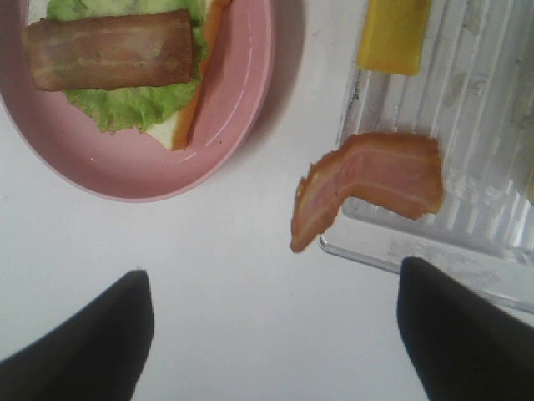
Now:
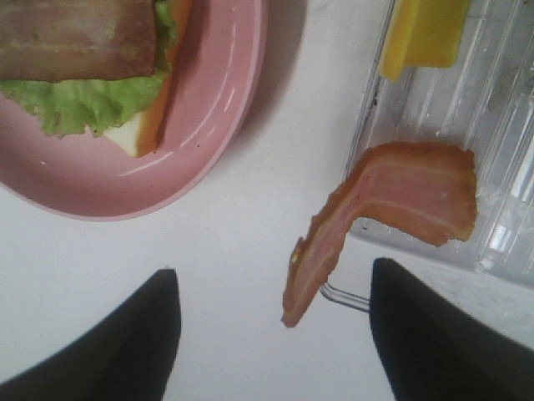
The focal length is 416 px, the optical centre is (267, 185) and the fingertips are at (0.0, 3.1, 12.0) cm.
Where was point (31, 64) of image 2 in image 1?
[93, 76]
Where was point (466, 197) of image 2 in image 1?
[434, 177]
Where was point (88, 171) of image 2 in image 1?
[129, 165]
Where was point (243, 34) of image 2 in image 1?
[257, 53]
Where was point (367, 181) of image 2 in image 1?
[355, 163]
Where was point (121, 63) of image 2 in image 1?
[165, 73]
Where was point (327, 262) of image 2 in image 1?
[324, 216]
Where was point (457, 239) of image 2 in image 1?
[429, 212]
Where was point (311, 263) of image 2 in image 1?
[312, 206]
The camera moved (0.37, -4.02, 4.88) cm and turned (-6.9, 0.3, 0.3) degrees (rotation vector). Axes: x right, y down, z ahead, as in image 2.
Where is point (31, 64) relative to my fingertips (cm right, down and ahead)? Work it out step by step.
Match in image 1: (93, 76)
Lens distortion: small
Corrected for the turn = (93, 76) rotated by (6.9, -0.3, -0.3) degrees = (83, 21)
Disparity in x = 83 - 31 = 52 px
Pixels from centre = 83 - 267 = -184 px
Depth = (focal length · move right - pixels from centre · move ahead) / disparity = (416 · 0.37 - (-184) · 4.88) / 52 = (153.92 - (-897.92)) / 52 = 1051.84 / 52 = 20.2 cm
Right of the camera ≈ -11.3 cm
Down from the camera ≈ -5.8 cm
Offset = (right, down, depth) - fingertips = (-11.3, -5.8, 20.2) - (0.0, 3.1, 12.0) = (-11.3, -8.9, 8.2) cm
Between the fingers? no
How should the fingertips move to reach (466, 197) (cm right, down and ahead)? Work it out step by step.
Match in image 1: (434, 177)
Lens distortion: small
Corrected for the turn = (434, 177) rotated by (6.9, -0.3, -0.3) degrees = (433, 126)
Disparity in y = 126 - 197 = -71 px
Pixels from centre = 126 - 185 = -59 px
Depth = (focal length · move down - pixels from centre · move ahead) / disparity = (416 · (-4.02) - (-59) · 4.88) / (-71) = (-1672.32 - (-287.92)) / (-71) = -1384.4 / (-71) = 19.5 cm
Right of the camera = (x - centre x) · depth / focal length = (466 - 267) · 19.5 / 416 = 9.3 cm
Down from the camera = (y - centre y) · depth / focal length = (197 - 185) · 19.5 / 416 = 0.6 cm
Offset = (right, down, depth) - fingertips = (9.3, 0.6, 19.5) - (0.0, 3.1, 12.0) = (9.3, -2.5, 7.5) cm
Between the fingers? no
